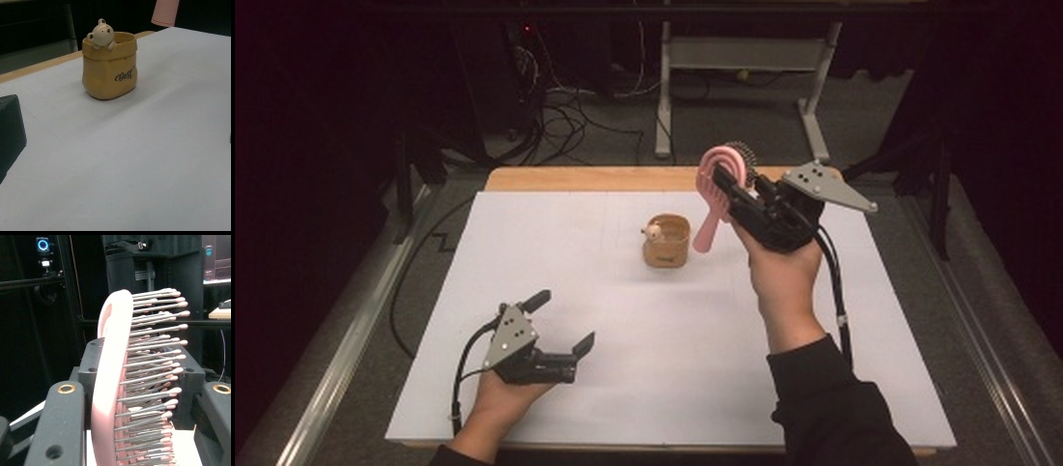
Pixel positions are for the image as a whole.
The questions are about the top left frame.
The little pot seen at (110, 65) is approximately 74 millimetres in width.
As the crow flies, the cream bear seen at (100, 36) to the little pot seen at (110, 65) is 40 millimetres.
